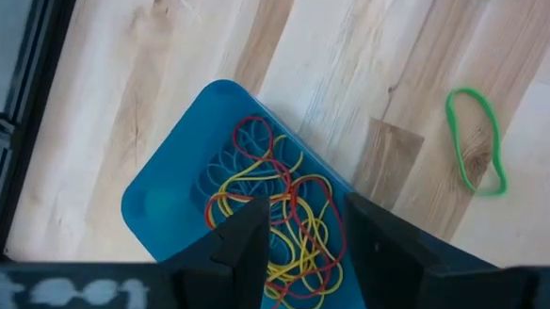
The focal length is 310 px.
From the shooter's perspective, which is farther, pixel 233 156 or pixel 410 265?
pixel 233 156

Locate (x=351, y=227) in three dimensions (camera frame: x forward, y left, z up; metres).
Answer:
(0.094, -0.024, -0.023)

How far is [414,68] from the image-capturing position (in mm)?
215

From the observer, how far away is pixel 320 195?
232 millimetres

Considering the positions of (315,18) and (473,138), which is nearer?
(473,138)

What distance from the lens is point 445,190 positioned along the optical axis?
8.27 inches

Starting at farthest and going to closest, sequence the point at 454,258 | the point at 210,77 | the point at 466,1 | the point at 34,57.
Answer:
the point at 34,57
the point at 210,77
the point at 466,1
the point at 454,258

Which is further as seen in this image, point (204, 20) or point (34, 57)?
point (34, 57)

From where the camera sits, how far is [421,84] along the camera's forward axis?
0.214m

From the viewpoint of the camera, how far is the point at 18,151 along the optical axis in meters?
0.326

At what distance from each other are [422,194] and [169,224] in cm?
19.0

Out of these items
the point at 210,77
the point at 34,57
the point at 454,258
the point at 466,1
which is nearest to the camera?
the point at 454,258

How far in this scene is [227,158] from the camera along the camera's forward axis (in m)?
0.253

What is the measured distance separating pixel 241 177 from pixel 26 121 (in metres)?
0.254

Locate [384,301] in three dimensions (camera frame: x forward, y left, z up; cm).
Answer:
(7.4, -2.7, -3.6)

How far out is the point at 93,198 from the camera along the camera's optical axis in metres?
0.311

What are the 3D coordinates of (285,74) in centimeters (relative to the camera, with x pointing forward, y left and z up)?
(24.5, -0.9, 6.4)

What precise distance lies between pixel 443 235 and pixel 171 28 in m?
0.281

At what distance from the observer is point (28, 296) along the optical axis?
3.6 cm

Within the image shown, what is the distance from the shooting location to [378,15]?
22.2 cm

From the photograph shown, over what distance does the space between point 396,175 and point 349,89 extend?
7.2cm

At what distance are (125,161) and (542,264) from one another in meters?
0.342

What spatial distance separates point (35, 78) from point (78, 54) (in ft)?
0.172
